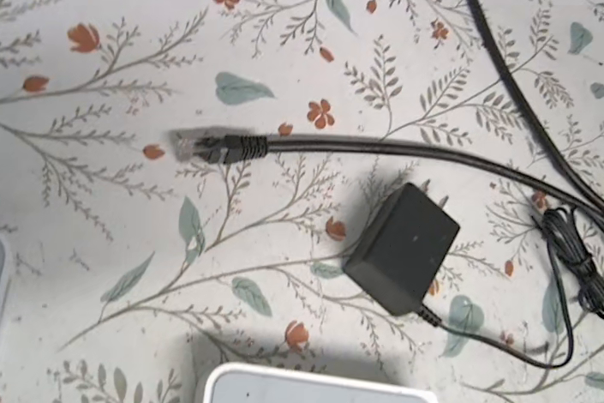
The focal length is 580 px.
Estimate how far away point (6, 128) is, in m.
0.26
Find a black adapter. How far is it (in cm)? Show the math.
Position in the image: (397, 255)
Edge pixels: (373, 298), (434, 204)
Size in pixels = √((434 - 373)² + (298 - 204)²) = 112 px
Real size ≈ 5.2 cm
Distance from the camera = focal length × real size / size in pixels = 580 × 5.2 / 112 = 26.9 cm
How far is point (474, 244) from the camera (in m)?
0.32
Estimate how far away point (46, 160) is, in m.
0.26
